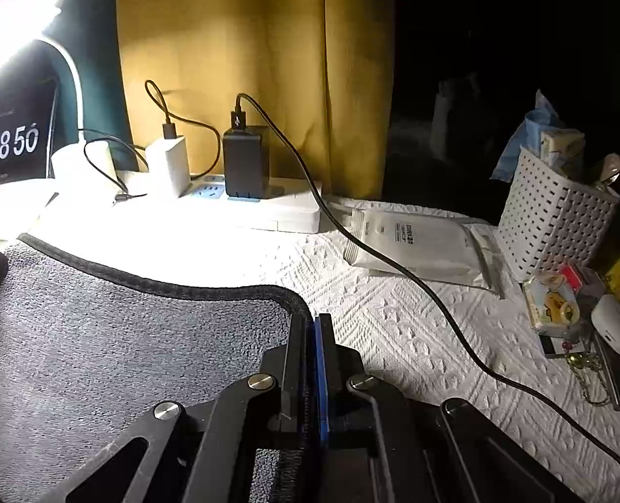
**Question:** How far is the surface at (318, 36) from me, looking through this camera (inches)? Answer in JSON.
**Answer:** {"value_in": 9.0}

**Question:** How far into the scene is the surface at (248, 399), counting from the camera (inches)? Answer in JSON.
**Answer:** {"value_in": 2.6}

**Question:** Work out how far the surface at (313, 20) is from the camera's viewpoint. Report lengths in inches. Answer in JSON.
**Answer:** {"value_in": 8.6}

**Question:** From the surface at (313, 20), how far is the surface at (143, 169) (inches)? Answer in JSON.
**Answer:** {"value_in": 11.7}

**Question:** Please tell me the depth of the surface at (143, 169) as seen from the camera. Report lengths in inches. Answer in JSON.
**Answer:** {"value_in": 14.6}

